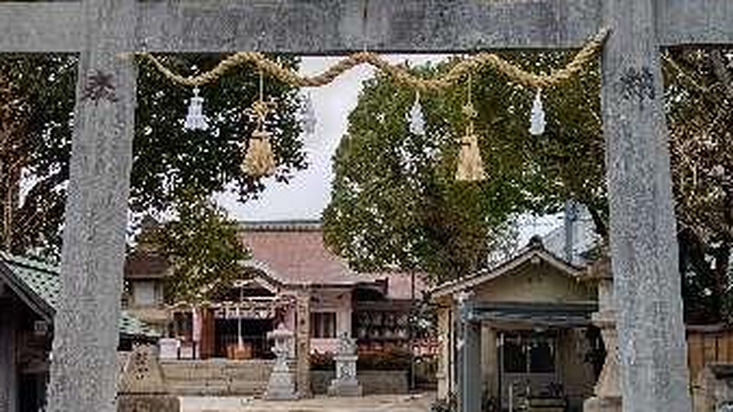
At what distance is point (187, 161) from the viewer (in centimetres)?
2056

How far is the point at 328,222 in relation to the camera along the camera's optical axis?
41299 mm

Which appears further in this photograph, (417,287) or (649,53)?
(417,287)

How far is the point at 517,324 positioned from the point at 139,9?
19408 millimetres

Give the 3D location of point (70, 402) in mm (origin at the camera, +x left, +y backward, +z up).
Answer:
(2613, -9224, -1732)

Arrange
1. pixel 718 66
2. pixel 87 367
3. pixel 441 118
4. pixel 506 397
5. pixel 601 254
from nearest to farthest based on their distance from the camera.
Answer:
pixel 87 367 < pixel 718 66 < pixel 601 254 < pixel 506 397 < pixel 441 118

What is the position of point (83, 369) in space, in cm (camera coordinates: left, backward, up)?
(251, -927, -145)

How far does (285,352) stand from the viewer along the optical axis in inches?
1605

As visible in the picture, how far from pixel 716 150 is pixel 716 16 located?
8956mm

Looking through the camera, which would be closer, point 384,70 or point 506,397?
point 384,70

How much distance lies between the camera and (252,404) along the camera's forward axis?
37.1 m

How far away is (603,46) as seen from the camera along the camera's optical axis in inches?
383

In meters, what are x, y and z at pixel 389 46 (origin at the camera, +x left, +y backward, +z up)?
(-0.21, -9.83, 1.48)

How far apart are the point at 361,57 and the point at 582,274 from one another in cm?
1883

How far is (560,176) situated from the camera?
75.5 ft

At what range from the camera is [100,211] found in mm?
9553

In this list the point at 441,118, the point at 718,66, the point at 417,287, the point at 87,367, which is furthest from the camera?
the point at 417,287

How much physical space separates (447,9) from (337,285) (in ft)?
115

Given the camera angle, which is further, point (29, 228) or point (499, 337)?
point (499, 337)

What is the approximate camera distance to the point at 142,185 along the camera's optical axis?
2094 centimetres

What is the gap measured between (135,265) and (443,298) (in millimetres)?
9104

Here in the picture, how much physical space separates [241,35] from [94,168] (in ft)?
6.02

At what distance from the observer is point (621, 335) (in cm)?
931
